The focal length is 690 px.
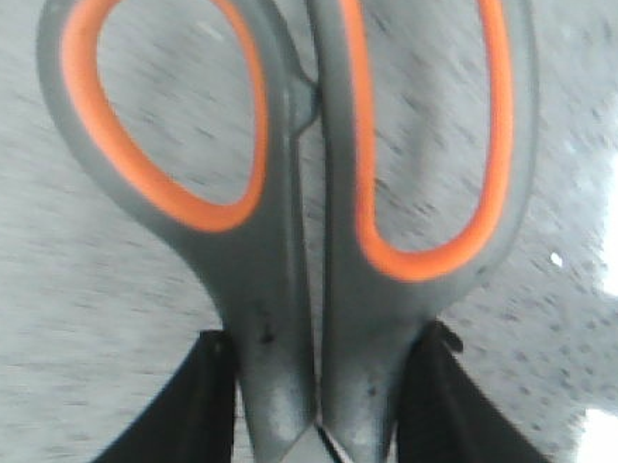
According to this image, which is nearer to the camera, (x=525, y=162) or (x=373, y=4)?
(x=525, y=162)

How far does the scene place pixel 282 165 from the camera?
10.1 centimetres

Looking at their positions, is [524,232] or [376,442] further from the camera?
[524,232]

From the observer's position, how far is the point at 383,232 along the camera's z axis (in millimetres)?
192

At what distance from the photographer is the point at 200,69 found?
200 mm

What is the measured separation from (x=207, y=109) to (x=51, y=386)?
10.0 cm

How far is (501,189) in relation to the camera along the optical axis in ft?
0.34

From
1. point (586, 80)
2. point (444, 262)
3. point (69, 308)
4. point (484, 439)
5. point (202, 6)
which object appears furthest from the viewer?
point (69, 308)

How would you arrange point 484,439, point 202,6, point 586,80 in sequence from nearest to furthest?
point 484,439 < point 586,80 < point 202,6

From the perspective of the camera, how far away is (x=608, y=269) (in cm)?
17.9

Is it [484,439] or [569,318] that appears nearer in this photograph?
[484,439]

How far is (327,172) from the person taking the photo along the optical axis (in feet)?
0.34

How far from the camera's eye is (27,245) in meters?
0.22

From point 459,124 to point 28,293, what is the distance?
14.1 cm

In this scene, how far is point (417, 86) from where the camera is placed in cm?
18.6

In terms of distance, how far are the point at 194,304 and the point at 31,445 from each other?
7.2 centimetres

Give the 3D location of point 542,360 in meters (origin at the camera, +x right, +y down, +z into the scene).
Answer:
(0.062, 0.034, 0.185)

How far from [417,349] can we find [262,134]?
0.04m

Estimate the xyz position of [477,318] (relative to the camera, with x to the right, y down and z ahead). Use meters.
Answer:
(0.046, 0.023, 0.188)

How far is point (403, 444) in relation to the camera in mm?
111

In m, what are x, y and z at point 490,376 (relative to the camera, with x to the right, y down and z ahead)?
(0.049, 0.039, 0.189)

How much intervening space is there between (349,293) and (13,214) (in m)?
0.15

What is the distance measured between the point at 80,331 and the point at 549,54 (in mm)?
158
